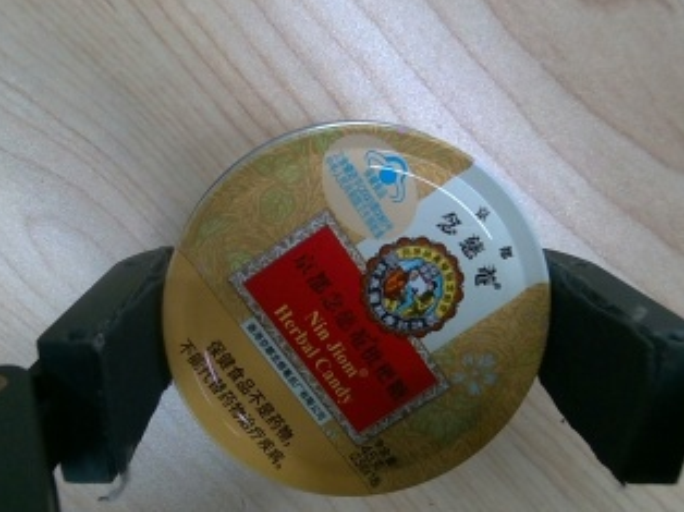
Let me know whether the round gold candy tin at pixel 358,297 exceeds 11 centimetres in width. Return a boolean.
false

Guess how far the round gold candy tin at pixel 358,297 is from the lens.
around 7.8 centimetres

